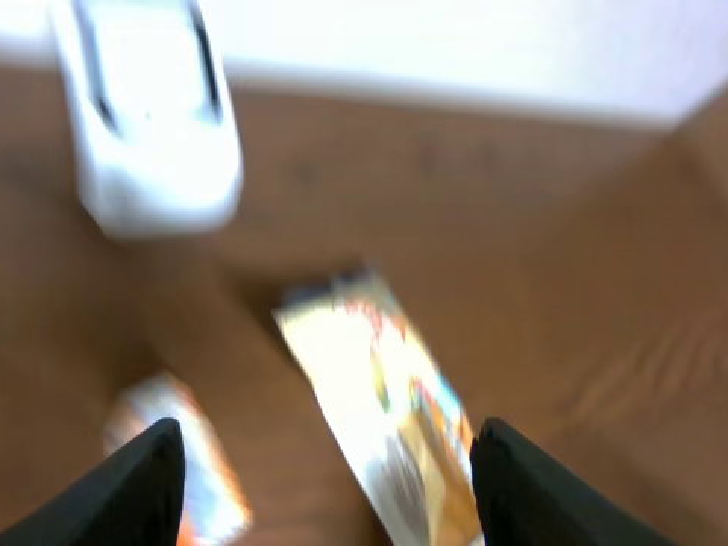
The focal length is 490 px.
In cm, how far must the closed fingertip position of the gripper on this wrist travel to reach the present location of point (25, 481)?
20.4

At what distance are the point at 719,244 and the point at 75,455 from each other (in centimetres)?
76.4

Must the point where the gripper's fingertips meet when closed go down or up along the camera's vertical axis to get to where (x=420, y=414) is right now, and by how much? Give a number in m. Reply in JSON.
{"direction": "down", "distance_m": 0.040}

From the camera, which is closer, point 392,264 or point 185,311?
point 185,311

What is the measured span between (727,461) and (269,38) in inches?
21.35

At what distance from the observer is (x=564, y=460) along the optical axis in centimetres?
37.8

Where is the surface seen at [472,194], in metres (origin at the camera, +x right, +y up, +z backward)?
(0.102, 0.075, -0.481)

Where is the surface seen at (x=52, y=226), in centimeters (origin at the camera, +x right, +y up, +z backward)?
(-18.5, 2.7, -27.6)

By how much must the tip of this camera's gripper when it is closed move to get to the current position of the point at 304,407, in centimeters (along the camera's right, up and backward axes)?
(-2.8, -4.8, -20.5)

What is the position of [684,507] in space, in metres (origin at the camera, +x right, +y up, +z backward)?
(0.257, -0.189, -0.415)

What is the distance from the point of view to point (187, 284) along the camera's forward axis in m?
0.301

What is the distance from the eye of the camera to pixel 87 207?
0.292 metres

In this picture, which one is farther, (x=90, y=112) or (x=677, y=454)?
(x=677, y=454)

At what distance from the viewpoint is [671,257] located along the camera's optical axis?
0.603 m

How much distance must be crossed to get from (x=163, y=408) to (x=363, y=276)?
18.3 cm

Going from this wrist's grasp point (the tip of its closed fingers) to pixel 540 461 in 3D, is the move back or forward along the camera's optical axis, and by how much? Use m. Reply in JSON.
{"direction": "back", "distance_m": 0.019}

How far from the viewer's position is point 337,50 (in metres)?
0.419

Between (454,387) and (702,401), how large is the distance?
294mm

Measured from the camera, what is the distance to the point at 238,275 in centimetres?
32.1

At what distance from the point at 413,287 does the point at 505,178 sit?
0.202 metres

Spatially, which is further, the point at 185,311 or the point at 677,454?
the point at 677,454

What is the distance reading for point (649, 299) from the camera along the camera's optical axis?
53.8 centimetres

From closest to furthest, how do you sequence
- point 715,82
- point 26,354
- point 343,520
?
1. point 26,354
2. point 343,520
3. point 715,82

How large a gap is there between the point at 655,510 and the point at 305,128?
0.414 m

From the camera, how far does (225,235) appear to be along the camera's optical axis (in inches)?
13.00

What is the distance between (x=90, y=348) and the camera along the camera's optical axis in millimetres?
257

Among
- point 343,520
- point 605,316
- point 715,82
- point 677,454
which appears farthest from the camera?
point 715,82
